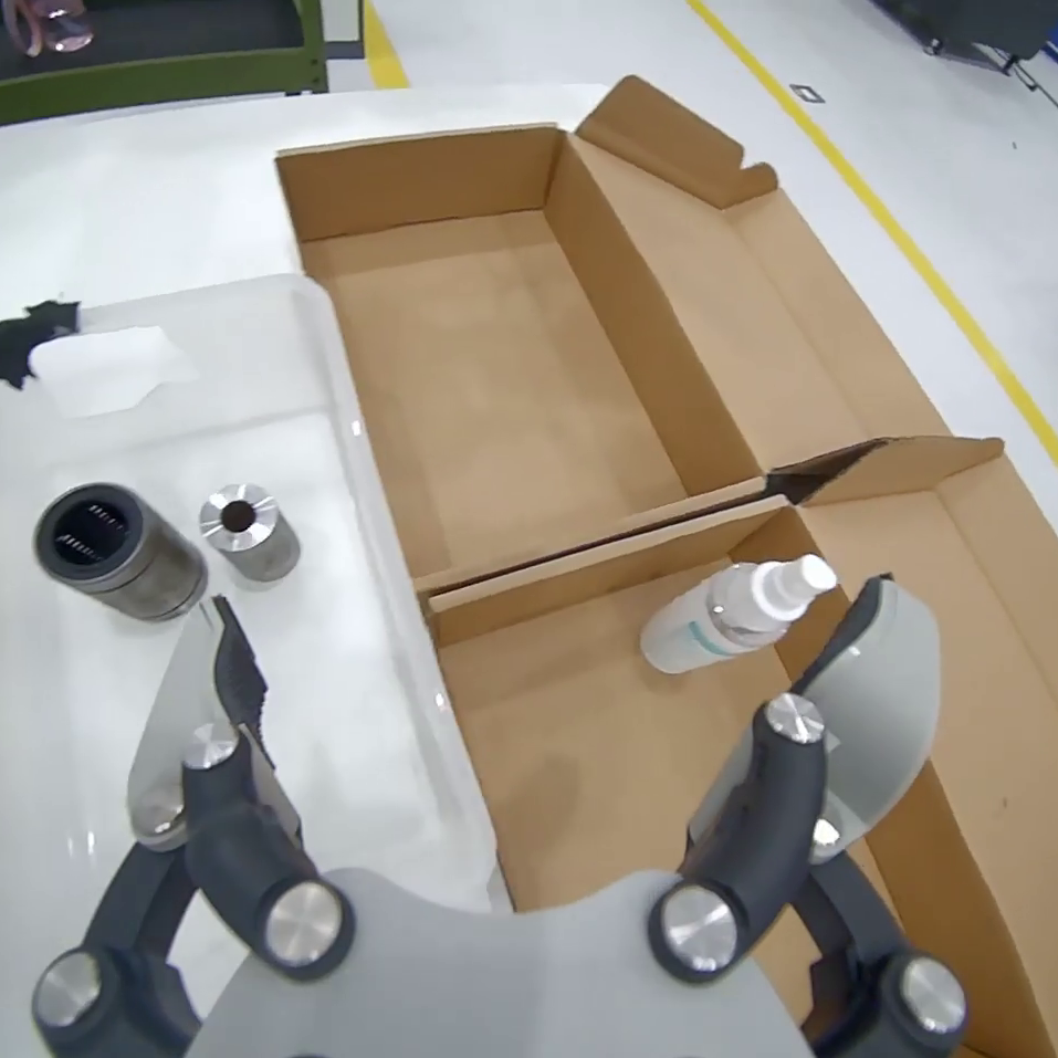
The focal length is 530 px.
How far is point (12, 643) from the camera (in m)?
0.276
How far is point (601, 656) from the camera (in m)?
0.319
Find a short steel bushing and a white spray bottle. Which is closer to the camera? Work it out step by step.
Short steel bushing: pixel (242, 531), depth ~ 26.7 cm
White spray bottle: pixel (722, 625), depth ~ 23.8 cm
Depths: 23.8 < 26.7
Closer: white spray bottle
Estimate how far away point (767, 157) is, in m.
1.606
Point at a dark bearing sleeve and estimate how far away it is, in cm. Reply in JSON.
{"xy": [121, 554], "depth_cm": 23.6}
